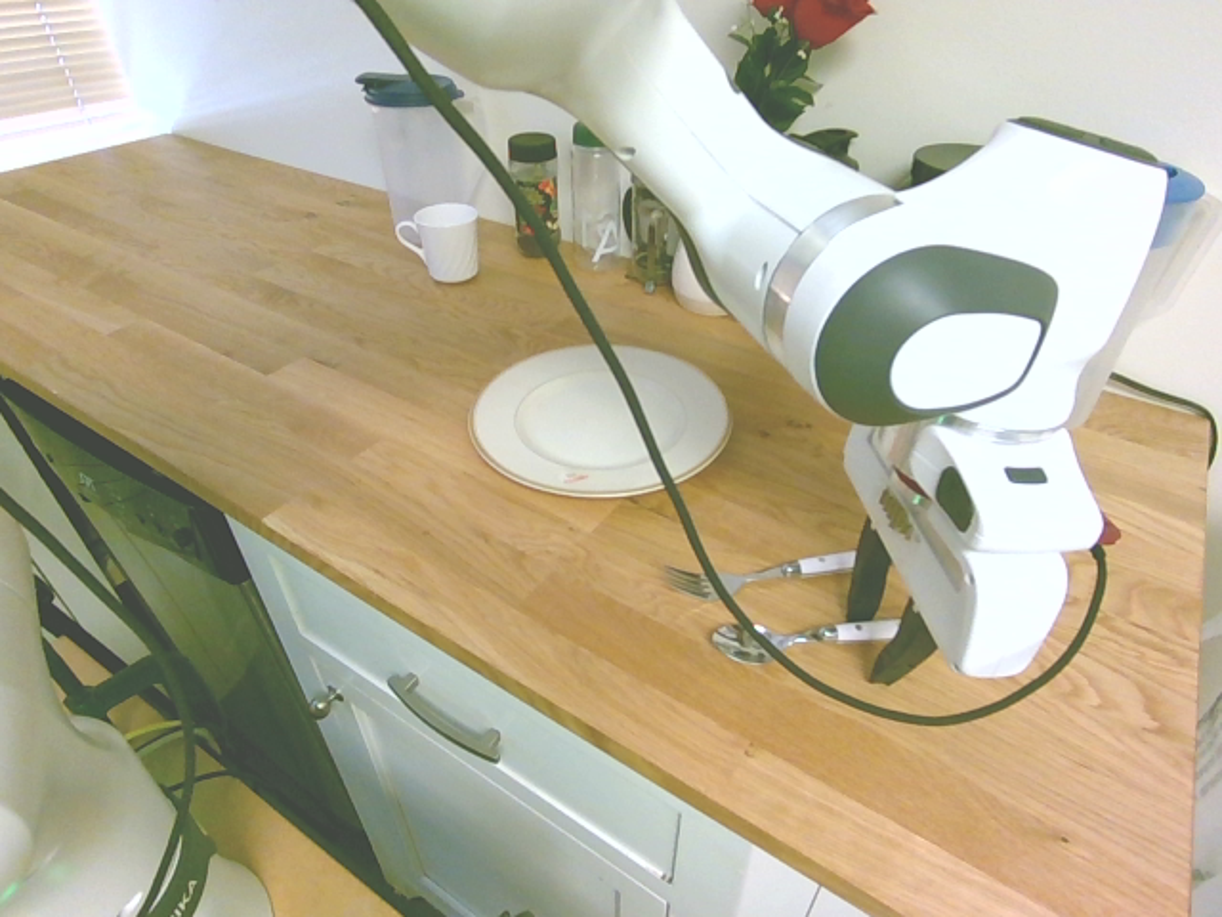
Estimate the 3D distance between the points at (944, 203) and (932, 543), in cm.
19.4
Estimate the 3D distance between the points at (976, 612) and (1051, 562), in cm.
4.3
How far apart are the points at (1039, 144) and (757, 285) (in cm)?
12.6
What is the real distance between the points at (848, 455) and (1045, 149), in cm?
26.0
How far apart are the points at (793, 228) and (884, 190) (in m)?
0.046
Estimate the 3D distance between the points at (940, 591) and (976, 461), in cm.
8.1
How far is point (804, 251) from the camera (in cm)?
32.6
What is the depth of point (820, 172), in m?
0.359
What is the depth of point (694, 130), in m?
0.346
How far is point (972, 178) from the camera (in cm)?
31.5
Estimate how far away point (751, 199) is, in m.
0.369
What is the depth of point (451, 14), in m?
0.198
